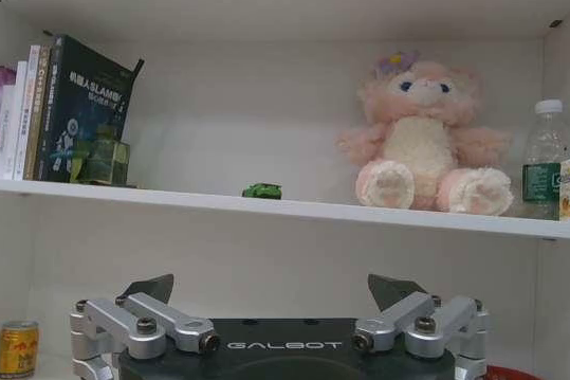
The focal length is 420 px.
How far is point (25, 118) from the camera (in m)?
0.708
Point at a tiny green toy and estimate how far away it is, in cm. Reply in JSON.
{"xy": [261, 191], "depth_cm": 57.4}
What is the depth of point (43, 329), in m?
0.871
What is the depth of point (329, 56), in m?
0.791
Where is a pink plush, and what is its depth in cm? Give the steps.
Pixel: (419, 155)
Opposite edges: (366, 128), (508, 138)
Size in pixels = √((508 - 366)² + (138 - 128)²) = 142 px
Physical size ≈ 20.1 cm
Depth = focal length × physical size / size in pixels = 420 × 20.1 / 142 = 59.5 cm
